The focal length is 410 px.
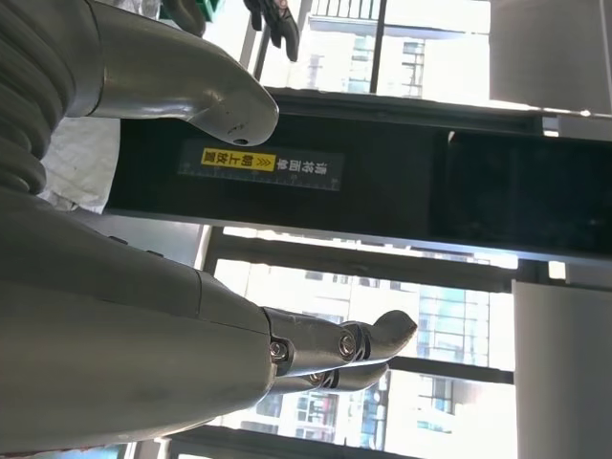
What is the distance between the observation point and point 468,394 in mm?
1927

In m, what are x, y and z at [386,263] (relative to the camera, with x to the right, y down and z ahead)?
(0.436, 0.183, 2.197)

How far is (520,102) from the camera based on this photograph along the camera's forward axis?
181.2 cm

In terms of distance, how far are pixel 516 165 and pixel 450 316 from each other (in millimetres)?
1808

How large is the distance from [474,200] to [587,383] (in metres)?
1.589

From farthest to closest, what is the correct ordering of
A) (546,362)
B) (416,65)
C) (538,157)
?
(416,65)
(546,362)
(538,157)

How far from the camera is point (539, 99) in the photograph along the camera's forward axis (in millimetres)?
1794

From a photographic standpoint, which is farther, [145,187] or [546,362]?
[546,362]

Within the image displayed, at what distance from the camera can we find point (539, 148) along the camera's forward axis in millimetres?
416

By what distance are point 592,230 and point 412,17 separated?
222.2 cm

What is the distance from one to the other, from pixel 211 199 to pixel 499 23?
6.469ft

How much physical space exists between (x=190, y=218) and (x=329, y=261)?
182.0 centimetres

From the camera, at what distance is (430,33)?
223.8cm

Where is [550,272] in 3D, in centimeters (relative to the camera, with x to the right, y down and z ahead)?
(111.8, 19.5, 183.4)

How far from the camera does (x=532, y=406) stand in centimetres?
156.8

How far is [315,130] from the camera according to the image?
46.3cm

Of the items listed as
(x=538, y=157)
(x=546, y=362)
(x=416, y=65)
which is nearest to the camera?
(x=538, y=157)

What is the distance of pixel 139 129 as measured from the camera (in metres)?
0.495

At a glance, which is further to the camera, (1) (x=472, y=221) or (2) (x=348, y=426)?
(2) (x=348, y=426)

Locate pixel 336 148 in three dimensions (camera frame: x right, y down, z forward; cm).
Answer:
(3.4, -8.9, 45.6)

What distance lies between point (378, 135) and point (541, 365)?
5.200ft

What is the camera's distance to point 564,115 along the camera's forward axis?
1780mm
